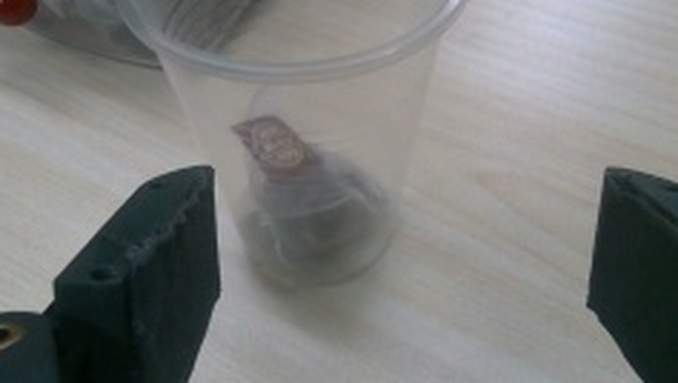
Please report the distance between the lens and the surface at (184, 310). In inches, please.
Maybe 3.4 in.
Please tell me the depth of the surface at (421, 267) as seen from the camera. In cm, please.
About 18.7 cm from the camera.
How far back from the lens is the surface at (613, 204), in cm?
I'd say 9.3 cm.
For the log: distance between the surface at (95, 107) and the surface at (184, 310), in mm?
About 164 mm, straight-line.
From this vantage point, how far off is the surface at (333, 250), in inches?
Roughly 6.6 in.
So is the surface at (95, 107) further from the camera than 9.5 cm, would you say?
yes
